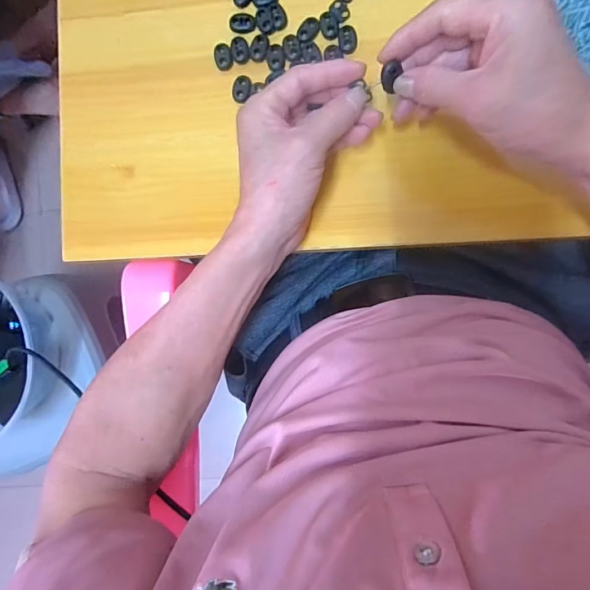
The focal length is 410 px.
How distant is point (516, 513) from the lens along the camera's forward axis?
0.20 meters

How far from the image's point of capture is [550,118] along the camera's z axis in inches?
9.77

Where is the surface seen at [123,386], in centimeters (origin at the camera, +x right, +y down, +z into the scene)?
(-12.5, 6.7, 29.0)

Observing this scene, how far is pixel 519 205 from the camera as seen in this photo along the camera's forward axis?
0.34 metres

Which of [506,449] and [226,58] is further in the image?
[226,58]

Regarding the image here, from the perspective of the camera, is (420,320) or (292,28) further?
(292,28)

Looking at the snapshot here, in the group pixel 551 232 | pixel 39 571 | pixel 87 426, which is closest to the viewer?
pixel 39 571

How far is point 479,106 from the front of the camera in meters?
0.26

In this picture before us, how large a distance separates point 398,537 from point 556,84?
10.15 inches

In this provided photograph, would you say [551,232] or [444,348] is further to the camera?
[551,232]

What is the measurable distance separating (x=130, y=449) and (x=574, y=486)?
0.27m

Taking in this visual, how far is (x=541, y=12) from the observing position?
0.23 metres

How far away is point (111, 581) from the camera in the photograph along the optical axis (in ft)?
0.70

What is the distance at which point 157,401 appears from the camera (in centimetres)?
29.1

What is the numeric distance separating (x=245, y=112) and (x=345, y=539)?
0.892ft

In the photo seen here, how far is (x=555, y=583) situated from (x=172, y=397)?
0.24 meters

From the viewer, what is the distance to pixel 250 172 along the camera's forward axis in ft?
0.95

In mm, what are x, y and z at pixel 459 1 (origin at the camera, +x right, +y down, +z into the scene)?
(95, -169, 252)

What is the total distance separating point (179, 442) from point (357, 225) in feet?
0.74

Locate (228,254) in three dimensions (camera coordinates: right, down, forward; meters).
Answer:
(-0.047, -0.028, 0.289)

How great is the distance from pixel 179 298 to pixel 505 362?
0.22 meters

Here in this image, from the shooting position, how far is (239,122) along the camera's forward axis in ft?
0.97

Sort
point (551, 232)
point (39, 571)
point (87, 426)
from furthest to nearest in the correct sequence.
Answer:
1. point (551, 232)
2. point (87, 426)
3. point (39, 571)
